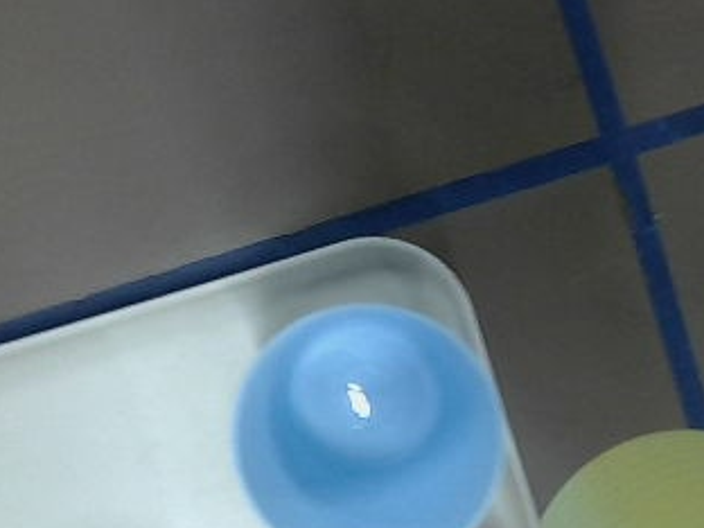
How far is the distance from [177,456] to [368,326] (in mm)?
87

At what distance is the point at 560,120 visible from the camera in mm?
367

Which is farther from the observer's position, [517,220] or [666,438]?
[517,220]

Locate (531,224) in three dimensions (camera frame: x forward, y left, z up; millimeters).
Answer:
(368, -63, 14)

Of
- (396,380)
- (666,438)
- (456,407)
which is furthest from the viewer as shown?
(396,380)

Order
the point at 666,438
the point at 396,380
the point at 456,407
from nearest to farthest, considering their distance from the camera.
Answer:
1. the point at 666,438
2. the point at 456,407
3. the point at 396,380

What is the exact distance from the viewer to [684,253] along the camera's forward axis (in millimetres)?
369

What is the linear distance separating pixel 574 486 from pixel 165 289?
204 millimetres

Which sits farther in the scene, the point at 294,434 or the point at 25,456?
the point at 25,456

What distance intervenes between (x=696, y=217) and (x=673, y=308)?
3.3 centimetres

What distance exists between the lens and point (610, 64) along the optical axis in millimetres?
367

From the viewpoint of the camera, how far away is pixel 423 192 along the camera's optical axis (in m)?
0.367

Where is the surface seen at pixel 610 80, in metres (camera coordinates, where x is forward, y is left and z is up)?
(0.367, -0.090, 0.064)

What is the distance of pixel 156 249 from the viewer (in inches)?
14.46

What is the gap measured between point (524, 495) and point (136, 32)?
0.678ft

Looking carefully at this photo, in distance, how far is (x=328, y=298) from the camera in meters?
0.364

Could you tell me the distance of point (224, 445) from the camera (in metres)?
0.365

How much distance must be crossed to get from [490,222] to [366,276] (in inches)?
1.89

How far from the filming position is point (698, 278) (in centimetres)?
37.0

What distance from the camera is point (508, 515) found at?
0.367 m

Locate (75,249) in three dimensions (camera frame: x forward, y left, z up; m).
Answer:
(0.367, 0.093, 0.004)

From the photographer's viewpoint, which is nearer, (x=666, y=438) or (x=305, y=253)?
(x=666, y=438)

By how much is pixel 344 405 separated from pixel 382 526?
5.8 centimetres
